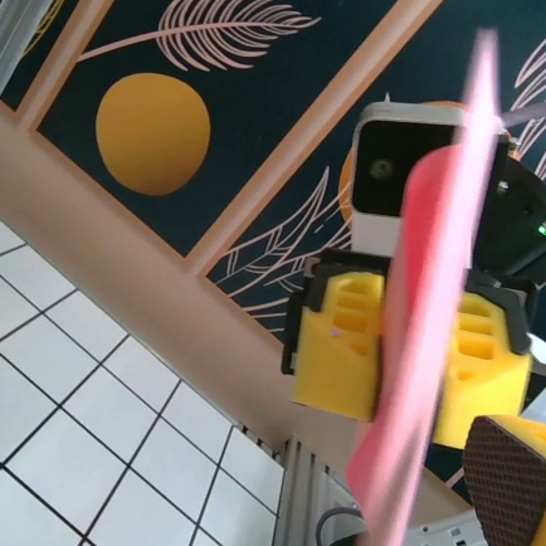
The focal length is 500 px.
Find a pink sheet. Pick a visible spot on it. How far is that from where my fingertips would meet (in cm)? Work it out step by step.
Where the fingertips would meet: at (226, 436), depth ≈ 9.4 cm
Pink sheet: at (413, 281), depth ≈ 13.8 cm
Forward = object depth − fingertip depth = 13.8 − 9.4 = 4.4 cm
Right of the fingertips ≈ 5.3 cm
Down from the fingertips ≈ -2.7 cm
Straight-line distance = √(forward² + right² + down²) = √(4.4² + 5.3² + (-2.7)²) = 7.4 cm
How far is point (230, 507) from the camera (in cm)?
59.8
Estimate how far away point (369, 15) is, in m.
0.629
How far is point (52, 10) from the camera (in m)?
0.724
